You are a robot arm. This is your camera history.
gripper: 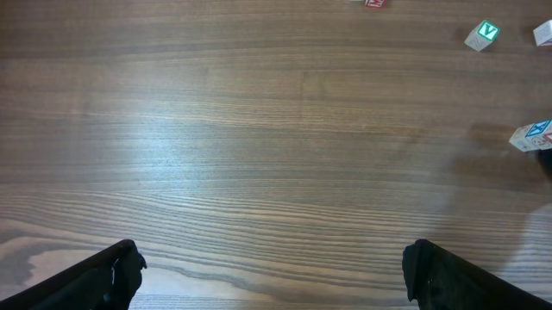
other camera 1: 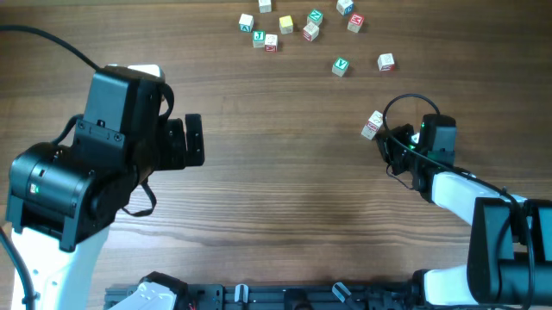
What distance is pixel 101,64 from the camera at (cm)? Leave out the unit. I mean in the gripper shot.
49.4

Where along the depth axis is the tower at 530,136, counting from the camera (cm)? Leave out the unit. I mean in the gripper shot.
41.6

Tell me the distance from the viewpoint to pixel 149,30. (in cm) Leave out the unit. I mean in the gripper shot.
50.1

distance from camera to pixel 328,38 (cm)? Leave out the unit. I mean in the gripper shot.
49.1

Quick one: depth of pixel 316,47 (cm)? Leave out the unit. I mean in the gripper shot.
48.9

